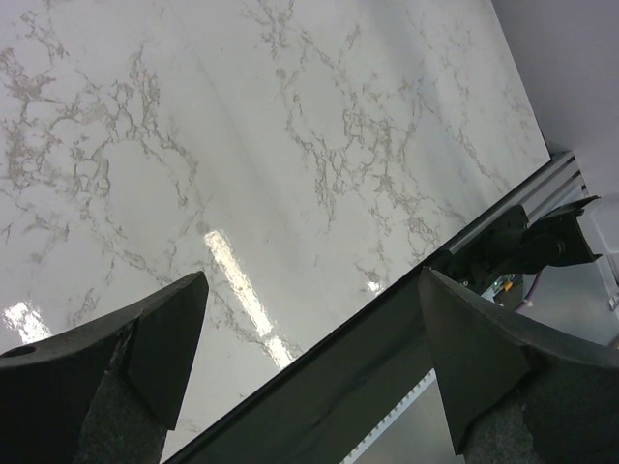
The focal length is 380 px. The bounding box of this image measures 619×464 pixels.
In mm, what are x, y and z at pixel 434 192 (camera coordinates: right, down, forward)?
(164, -56, 518)

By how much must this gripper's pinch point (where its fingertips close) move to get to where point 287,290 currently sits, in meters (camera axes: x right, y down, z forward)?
(-0.027, 0.042, 0.254)

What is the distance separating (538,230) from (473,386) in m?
0.433

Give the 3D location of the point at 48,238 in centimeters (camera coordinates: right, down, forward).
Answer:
(-21.7, 0.4, 30.6)

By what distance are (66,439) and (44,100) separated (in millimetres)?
338

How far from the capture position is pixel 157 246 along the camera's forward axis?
0.345 m

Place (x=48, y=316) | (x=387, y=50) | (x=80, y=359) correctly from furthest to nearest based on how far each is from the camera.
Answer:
1. (x=387, y=50)
2. (x=48, y=316)
3. (x=80, y=359)

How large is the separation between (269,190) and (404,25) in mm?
318

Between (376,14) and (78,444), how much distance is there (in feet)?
1.806

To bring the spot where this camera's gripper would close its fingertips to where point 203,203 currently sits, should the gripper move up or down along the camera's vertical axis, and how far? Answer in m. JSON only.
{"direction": "up", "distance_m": 0.048}

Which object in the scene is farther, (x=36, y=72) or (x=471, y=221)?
(x=471, y=221)

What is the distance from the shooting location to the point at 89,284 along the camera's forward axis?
0.317 meters

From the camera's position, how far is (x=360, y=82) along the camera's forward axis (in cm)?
47.2

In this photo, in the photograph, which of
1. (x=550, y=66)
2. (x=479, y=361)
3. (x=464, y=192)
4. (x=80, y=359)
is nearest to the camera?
(x=80, y=359)

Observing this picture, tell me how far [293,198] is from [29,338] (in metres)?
0.264

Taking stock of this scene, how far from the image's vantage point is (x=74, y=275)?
1.026ft

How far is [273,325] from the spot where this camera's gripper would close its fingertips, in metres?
0.259

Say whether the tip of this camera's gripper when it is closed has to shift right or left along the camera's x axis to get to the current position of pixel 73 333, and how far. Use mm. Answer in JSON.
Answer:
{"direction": "left", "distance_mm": 54}

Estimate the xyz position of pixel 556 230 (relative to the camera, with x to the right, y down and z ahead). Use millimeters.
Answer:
(285, -3, 443)

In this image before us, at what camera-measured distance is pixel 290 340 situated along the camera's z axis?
40.0 cm

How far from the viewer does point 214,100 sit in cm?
38.1

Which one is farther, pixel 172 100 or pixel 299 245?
pixel 299 245

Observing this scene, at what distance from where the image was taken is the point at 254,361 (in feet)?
1.246

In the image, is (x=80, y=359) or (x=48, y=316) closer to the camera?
(x=80, y=359)

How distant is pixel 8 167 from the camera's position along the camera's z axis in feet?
0.975

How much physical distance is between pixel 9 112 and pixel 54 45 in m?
0.070

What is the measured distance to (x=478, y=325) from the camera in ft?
0.320
